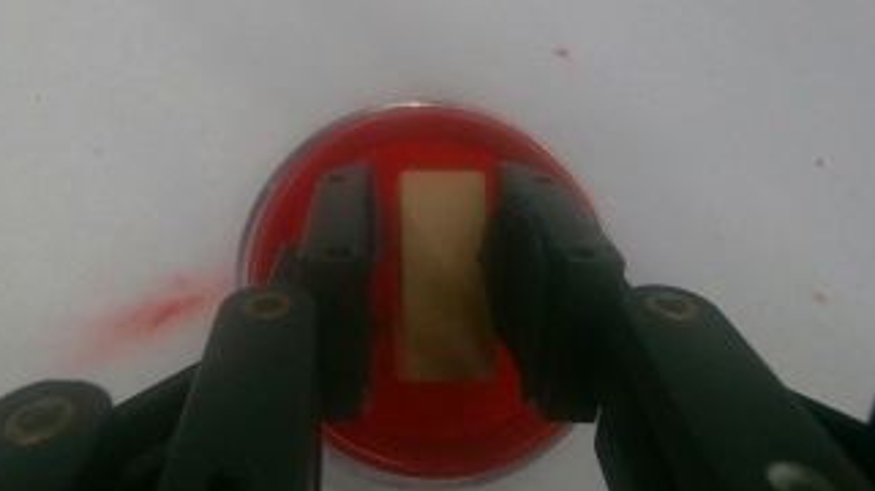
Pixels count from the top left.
Input: Can u tell how long the wooden stamp at (442, 274) is
Measure in centimetres.
Output: Probably 3.3 centimeters.
Input: Would a ruler show the wooden stamp at (442, 274) as wider than 3 centimeters? Write 1 for yes and 0 for no.
Output: 0
